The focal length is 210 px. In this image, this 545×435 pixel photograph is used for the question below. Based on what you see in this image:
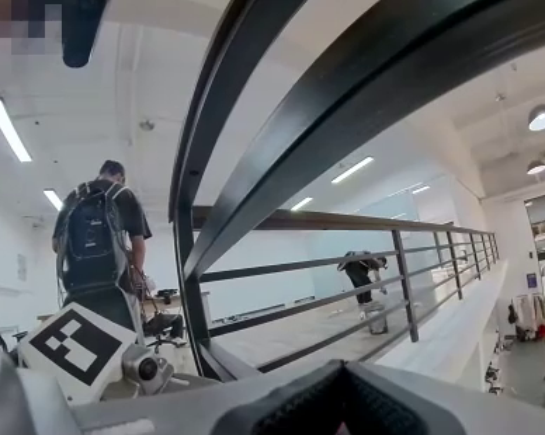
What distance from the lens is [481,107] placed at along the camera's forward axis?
2.48m

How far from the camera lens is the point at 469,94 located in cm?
234.1

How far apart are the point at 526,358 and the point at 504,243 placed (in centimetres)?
331.8

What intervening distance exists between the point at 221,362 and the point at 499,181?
727.6 cm

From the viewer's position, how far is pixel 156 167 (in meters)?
3.70

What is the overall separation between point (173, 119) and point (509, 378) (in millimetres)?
7561

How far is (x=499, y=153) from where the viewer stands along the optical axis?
349.1 centimetres

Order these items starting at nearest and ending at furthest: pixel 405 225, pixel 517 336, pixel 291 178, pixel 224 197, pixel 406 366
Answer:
pixel 291 178
pixel 224 197
pixel 406 366
pixel 405 225
pixel 517 336

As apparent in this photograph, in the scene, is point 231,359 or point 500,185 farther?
point 500,185

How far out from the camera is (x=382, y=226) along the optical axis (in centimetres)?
118.7

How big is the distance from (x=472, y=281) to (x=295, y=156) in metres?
3.65

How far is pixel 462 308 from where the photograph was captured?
135.9cm

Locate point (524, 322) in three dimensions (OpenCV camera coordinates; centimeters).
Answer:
(657.7, 259.7, 256.1)

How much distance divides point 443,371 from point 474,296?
5.491 ft

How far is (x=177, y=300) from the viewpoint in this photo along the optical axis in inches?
55.85

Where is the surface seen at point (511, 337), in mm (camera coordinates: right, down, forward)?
(6545, 3222, 2801)

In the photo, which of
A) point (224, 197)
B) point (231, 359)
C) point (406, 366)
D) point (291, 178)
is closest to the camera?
point (291, 178)

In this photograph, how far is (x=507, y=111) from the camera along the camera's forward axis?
7.523 feet

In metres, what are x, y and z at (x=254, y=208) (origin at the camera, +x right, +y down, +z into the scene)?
(-0.013, -0.007, 0.164)

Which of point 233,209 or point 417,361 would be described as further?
point 417,361

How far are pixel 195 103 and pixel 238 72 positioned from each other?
4.28 inches

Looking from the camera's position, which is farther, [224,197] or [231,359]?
[231,359]

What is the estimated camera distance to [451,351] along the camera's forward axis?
795 mm
